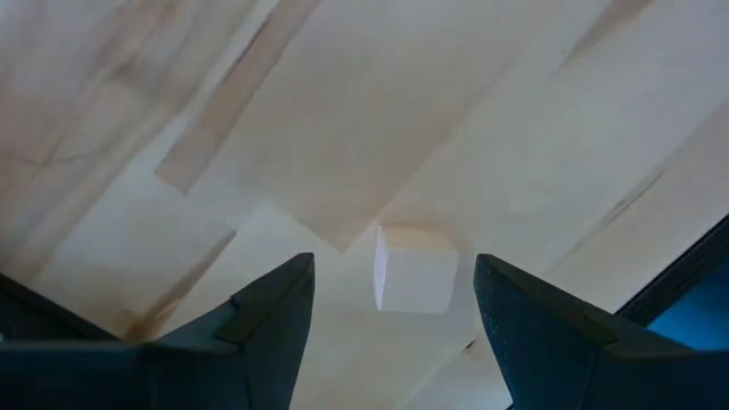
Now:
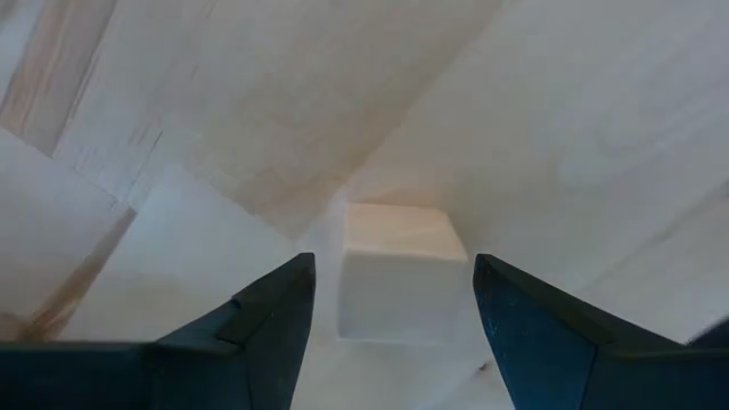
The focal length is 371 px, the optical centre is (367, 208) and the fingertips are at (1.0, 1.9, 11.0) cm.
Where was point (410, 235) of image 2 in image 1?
[425, 242]
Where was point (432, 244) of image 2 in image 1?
[436, 249]
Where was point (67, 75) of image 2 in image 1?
[208, 144]
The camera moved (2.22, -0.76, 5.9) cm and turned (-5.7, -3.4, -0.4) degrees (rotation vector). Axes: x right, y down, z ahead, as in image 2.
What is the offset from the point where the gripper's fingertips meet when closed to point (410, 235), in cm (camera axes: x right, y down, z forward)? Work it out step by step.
Match in image 1: (425, 242)
Lens distortion: small
Corrected for the turn = (425, 242) rotated by (5.7, 3.4, 0.4) degrees = (447, 206)
Parallax in x = 447 - 410 = 37 px
Pixels from centre = 447 - 367 = 80 px
Depth = (focal length * move right - pixels from centre * move ahead) / parallax = (371 * 2.22 - 80 * 5.9) / 37 = (823.62 - 472) / 37 = 351.62 / 37 = 9.5 cm
Right of the camera = (x - centre x) * depth / focal length = (410 - 367) * 9.5 / 371 = 1.1 cm
Down from the camera = (y - centre y) * depth / focal length = (235 - 208) * 9.5 / 371 = 0.7 cm
Offset = (right, down, depth) - fingertips = (1.1, 0.7, 9.5) - (1.0, 1.9, 11.0) = (0.1, -1.2, -1.5) cm
If I closed now, would that point be between the fingertips? maybe
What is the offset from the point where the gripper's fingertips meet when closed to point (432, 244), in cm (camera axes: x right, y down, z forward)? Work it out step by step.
Match in image 1: (436, 249)
Lens distortion: small
Corrected for the turn = (436, 249) rotated by (5.7, 3.4, 0.4) degrees = (458, 213)
Parallax in y = 213 - 244 = -31 px
Pixels from centre = 213 - 208 = 5 px
Depth = (focal length * move down - pixels from centre * move ahead) / parallax = (371 * (-0.76) - 5 * 5.9) / (-31) = (-281.96 - 29.5) / (-31) = -311.46 / (-31) = 10.0 cm
Right of the camera = (x - centre x) * depth / focal length = (432 - 367) * 10.0 / 371 = 1.8 cm
Down from the camera = (y - centre y) * depth / focal length = (244 - 208) * 10.0 / 371 = 1.0 cm
Offset = (right, down, depth) - fingertips = (1.8, 1.0, 10.0) - (1.0, 1.9, 11.0) = (0.8, -0.9, -1.0) cm
If I closed now, would that point be between the fingertips? maybe
